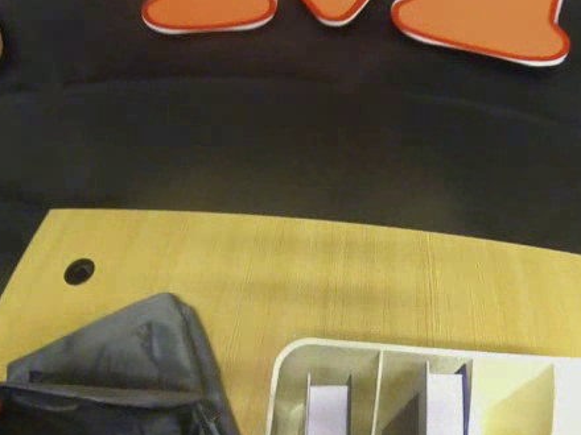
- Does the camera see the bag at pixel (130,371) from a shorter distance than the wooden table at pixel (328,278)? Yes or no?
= yes
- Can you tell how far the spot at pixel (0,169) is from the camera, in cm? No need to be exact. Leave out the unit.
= 63
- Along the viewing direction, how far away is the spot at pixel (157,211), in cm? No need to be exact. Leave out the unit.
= 74
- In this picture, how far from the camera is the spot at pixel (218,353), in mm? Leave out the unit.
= 530
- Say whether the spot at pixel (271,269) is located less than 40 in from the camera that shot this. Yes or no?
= yes
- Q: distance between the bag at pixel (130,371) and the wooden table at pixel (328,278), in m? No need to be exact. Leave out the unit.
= 0.32
